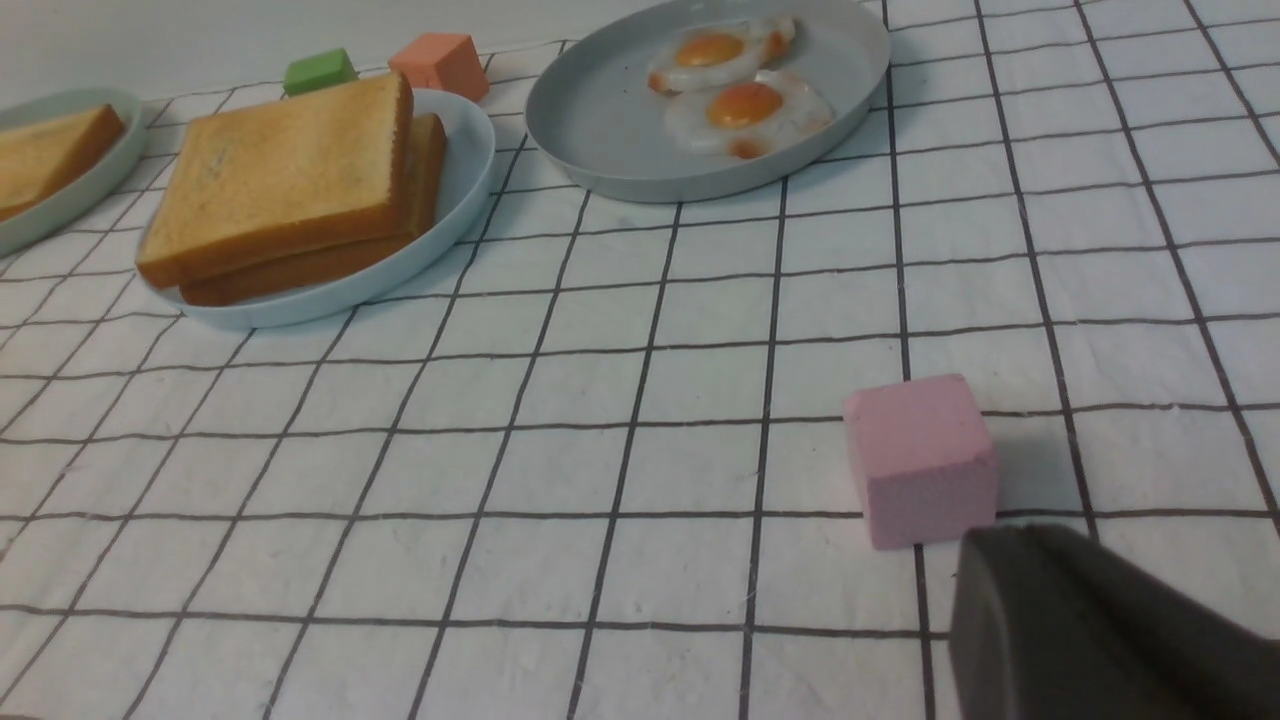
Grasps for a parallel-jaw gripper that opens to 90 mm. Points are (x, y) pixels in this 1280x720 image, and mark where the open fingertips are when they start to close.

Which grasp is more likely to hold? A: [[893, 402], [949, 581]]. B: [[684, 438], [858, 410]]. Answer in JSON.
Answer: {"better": "A", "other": "slips"}

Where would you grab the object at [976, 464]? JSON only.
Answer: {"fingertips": [[820, 498], [1016, 469]]}

